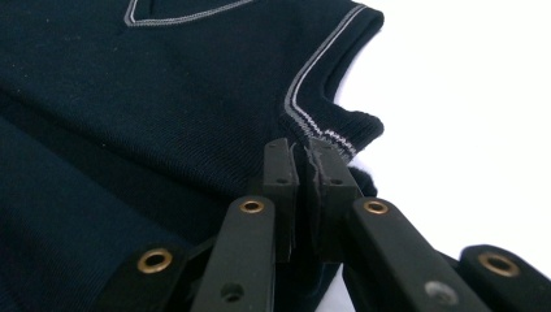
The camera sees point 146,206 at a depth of 0.150 m.
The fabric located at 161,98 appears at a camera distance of 0.185 m.
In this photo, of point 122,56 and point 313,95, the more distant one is point 122,56.
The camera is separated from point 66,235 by 0.133 m.
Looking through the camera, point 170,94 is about 0.187 m away.
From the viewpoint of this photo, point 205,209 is 0.148 m away.
